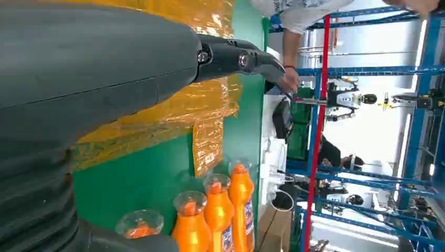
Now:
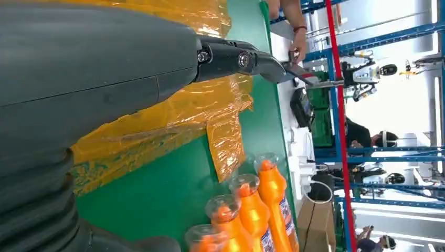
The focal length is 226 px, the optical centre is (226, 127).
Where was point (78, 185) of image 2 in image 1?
[77, 161]
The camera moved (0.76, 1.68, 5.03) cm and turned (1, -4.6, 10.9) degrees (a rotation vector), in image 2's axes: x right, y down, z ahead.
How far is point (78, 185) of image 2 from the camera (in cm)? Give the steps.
In image 1: (77, 161)
Lens distortion: small
Corrected for the turn = (77, 161) rotated by (-1, 4.6, -10.9) degrees = (110, 188)
Parallax in x = 110 - 78 = 32 px
Pixels from centre = 110 - 226 = -116 px
Depth = (focal length * move right - pixels from centre * move ahead) / parallax = (226 * 0.76 - (-116) * 5.03) / 32 = (171.76 - (-583.48)) / 32 = 755.24 / 32 = 23.6 cm
